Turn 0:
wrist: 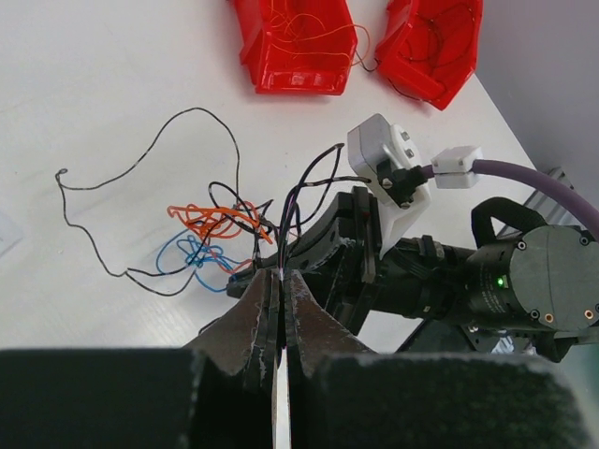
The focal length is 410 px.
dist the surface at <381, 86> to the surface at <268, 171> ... 23.4 cm.
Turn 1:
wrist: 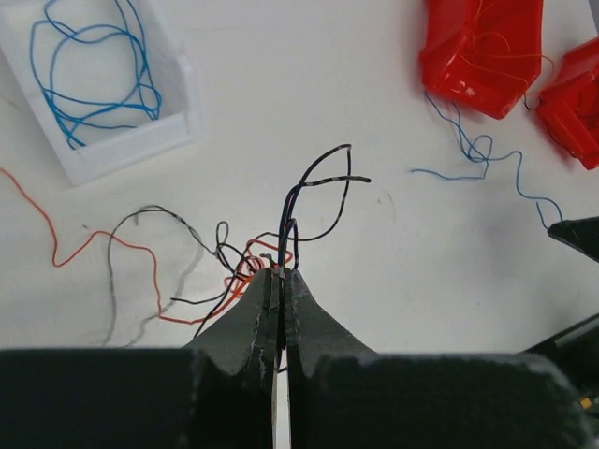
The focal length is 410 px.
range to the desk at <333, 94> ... 46.0 cm.
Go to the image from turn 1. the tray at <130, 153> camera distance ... 33.5 cm.
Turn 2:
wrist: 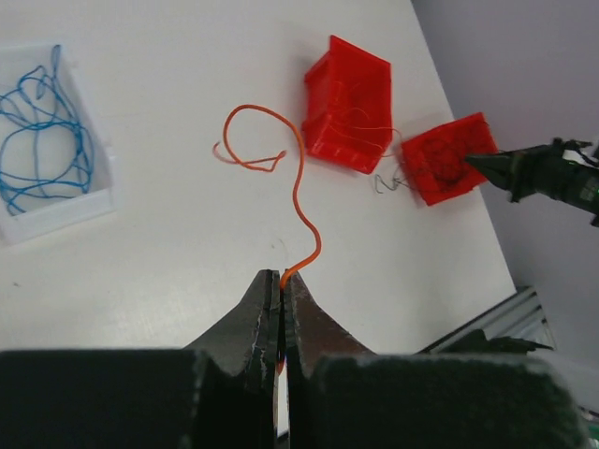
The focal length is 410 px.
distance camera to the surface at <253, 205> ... 56.8 cm.
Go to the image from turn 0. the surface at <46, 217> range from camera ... 36.0 cm.
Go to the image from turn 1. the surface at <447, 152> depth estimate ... 51.5 cm.
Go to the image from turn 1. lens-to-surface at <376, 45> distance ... 49.2 cm.
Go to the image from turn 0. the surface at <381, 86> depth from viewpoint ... 58.6 cm.
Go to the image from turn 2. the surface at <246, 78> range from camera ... 61.1 cm.
